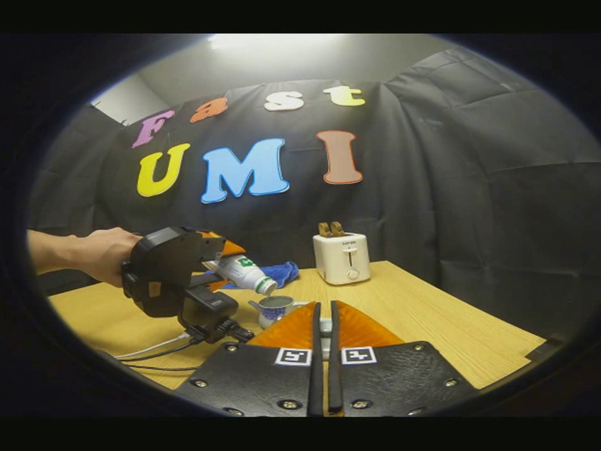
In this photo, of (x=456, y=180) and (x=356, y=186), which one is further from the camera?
(x=356, y=186)

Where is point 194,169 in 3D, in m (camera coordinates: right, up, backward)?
(-0.481, 0.287, -0.776)

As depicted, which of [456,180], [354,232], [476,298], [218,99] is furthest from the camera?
[218,99]

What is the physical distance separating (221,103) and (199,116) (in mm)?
147

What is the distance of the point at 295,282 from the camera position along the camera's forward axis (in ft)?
1.941

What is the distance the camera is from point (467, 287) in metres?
0.437

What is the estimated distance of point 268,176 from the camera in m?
0.748

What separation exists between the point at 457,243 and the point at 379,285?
32.5 centimetres

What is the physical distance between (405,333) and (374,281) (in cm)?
27.8

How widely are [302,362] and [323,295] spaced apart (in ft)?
1.396

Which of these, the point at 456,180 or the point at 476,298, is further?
the point at 456,180

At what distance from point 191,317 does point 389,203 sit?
2.462 ft

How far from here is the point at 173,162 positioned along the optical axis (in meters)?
0.782

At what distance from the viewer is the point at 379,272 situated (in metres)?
0.582

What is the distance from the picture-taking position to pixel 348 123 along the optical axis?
2.511ft

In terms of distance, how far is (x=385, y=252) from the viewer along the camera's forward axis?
0.727 meters

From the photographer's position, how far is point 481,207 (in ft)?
1.344

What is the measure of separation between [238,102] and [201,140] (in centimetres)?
31.2

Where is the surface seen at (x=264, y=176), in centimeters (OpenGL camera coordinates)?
(-14.2, 21.5, -74.9)

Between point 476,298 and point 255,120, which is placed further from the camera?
point 255,120

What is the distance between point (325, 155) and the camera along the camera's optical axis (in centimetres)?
74.9

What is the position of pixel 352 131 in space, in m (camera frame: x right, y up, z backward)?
(0.220, 0.468, -0.758)

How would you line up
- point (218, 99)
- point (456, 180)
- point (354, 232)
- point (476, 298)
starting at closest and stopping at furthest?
1. point (476, 298)
2. point (456, 180)
3. point (354, 232)
4. point (218, 99)
